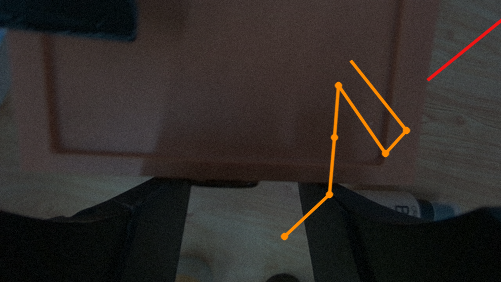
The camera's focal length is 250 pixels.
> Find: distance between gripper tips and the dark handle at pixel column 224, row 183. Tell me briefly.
Measured from the fingertips, the dark handle at pixel column 224, row 183 is 0.042 m away.
